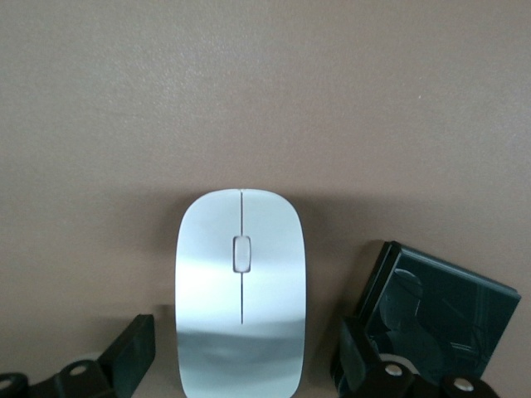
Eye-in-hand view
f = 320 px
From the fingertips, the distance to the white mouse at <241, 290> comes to 3 cm.
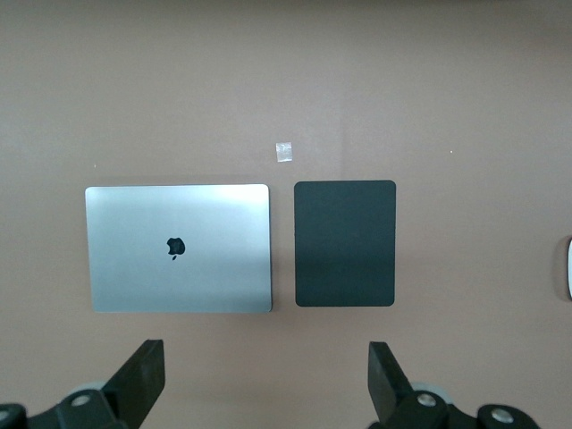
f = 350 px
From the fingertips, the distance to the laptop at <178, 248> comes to 44 cm.
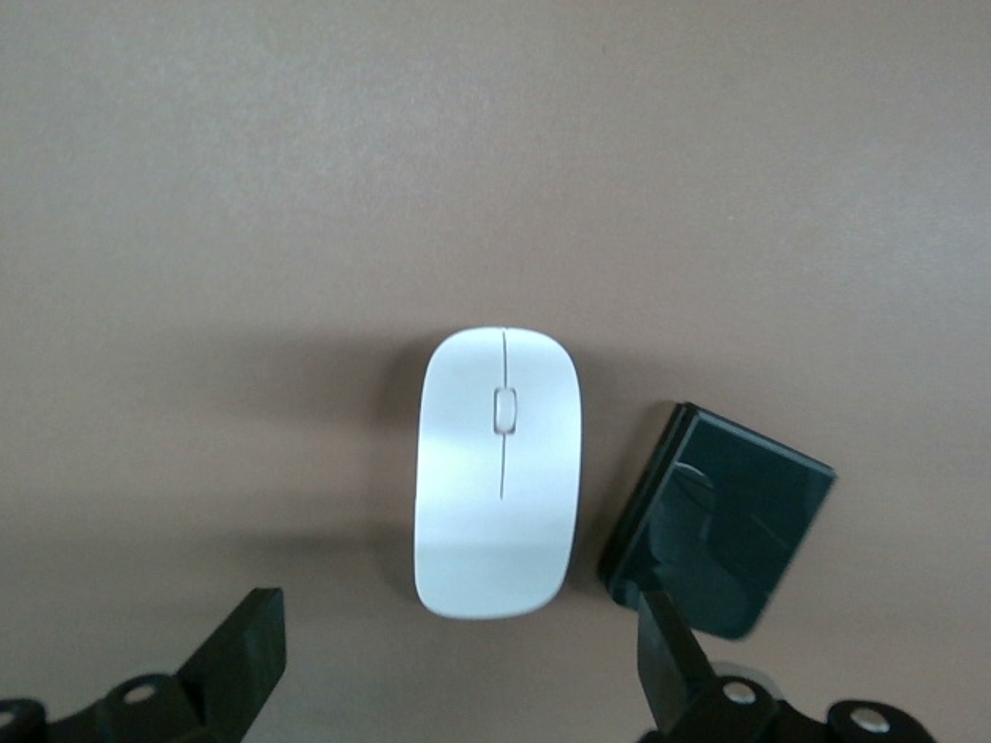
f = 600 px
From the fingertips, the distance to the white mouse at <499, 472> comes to 6 cm.
